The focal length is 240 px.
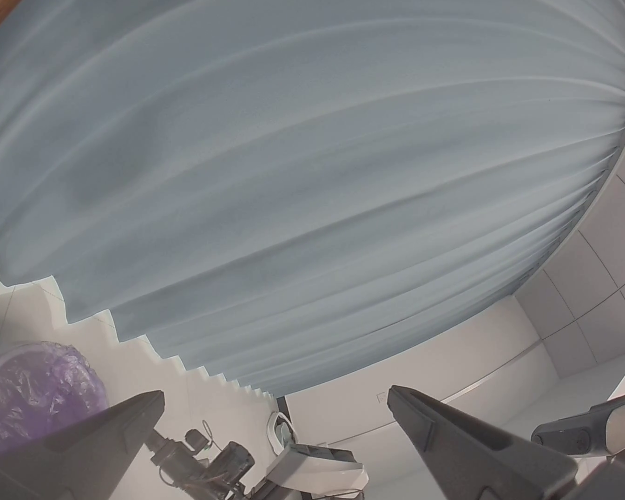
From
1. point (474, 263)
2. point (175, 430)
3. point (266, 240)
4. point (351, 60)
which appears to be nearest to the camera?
point (351, 60)

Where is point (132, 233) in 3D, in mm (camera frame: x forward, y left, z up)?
(416, 372, 43)

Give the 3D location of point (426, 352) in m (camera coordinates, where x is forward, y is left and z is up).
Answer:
(2.100, -1.118, -0.945)

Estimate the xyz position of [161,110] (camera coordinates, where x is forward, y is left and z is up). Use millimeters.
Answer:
(283, 210, 211)

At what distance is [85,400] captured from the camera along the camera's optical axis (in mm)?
238

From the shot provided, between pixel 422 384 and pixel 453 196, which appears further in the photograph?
pixel 422 384

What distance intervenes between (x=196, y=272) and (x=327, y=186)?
312 millimetres

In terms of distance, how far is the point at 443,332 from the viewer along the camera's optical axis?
217.6 cm

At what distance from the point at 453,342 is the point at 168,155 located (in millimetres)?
2620

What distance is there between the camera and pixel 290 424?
1783 mm

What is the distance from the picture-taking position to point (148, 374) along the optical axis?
0.652 meters

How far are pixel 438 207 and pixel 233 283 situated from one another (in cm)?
61.7

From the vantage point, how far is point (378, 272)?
786 mm

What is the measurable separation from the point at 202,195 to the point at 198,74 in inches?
8.77

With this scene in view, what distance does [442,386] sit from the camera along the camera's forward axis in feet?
6.279

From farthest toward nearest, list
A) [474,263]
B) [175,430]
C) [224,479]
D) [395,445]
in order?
1. [395,445]
2. [474,263]
3. [175,430]
4. [224,479]

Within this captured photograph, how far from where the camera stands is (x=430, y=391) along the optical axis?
1.913 metres

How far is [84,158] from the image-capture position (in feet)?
0.880

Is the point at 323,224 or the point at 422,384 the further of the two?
the point at 422,384

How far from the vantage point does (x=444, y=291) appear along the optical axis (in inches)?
45.90

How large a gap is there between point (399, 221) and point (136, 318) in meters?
0.817

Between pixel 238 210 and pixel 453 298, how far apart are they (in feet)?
4.451

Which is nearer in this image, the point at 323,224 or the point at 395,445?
the point at 323,224
